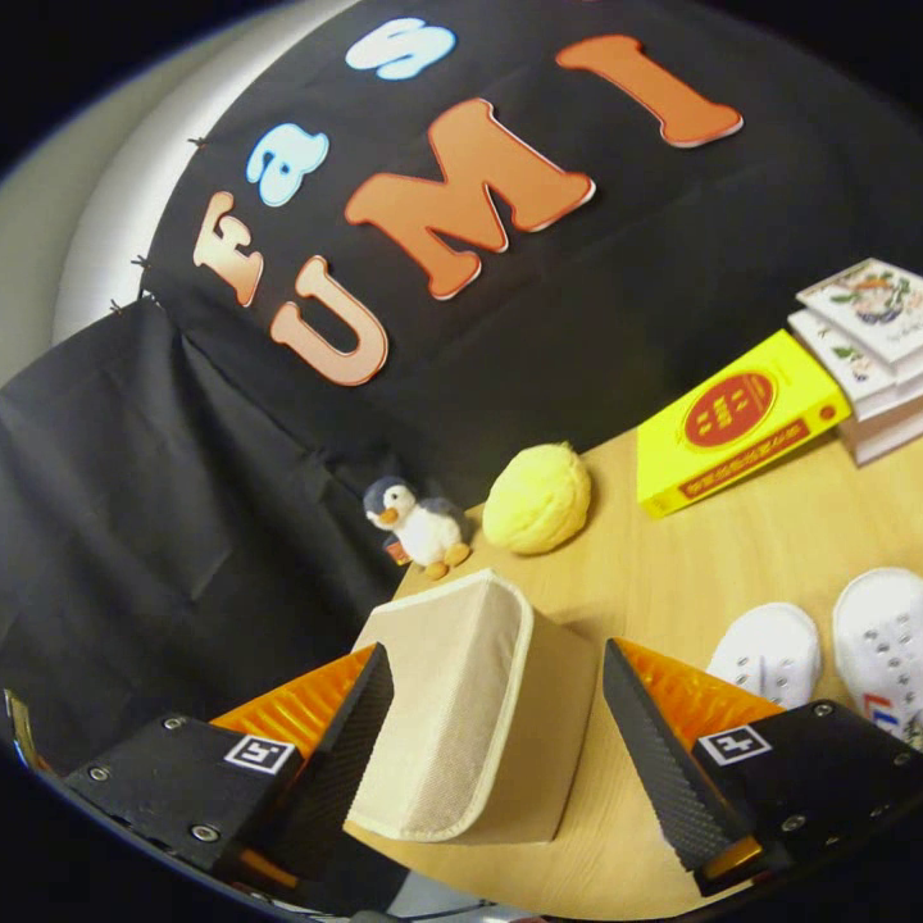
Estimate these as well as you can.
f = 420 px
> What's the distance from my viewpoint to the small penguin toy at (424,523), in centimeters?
75.5cm from the camera.
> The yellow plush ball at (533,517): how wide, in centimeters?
I'd estimate 13.6cm.
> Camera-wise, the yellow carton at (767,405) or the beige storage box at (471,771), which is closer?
Looks like the beige storage box.
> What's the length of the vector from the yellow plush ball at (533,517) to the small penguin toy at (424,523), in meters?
approx 0.274m
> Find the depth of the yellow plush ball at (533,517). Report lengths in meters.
The yellow plush ball at (533,517) sits about 0.549m away.
